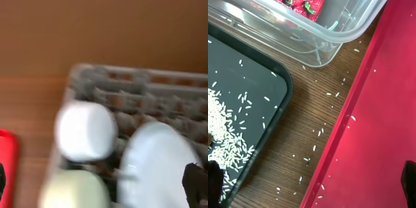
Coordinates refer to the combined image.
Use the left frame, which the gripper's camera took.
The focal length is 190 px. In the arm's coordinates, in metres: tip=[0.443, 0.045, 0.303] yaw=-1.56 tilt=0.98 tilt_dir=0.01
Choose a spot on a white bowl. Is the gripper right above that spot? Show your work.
White bowl: at (83, 132)
Where the gripper would land: (95, 203)
Offset right in the image ≈ -0.018 m
Offset up in the image ≈ 0.097 m
Image right, in the arm's axes = (cos(yaw), sin(yaw)) = (cos(-1.56), sin(-1.56)) = (0.011, -1.000)
Image up, in the arm's axes = (-sin(yaw), cos(yaw)) = (1.000, 0.011)
Move = offset right · image right + offset up · image up = -0.018 · (0.011, -1.000) + 0.097 · (1.000, 0.011) = (0.097, 0.019) m
Goal = tip + move = (0.443, 0.045) + (0.097, 0.019) = (0.540, 0.064) m
Length of the move = √(0.097² + 0.019²) = 0.099 m
Lined up (within 0.02 m)? 0.099 ≥ 0.02, so no
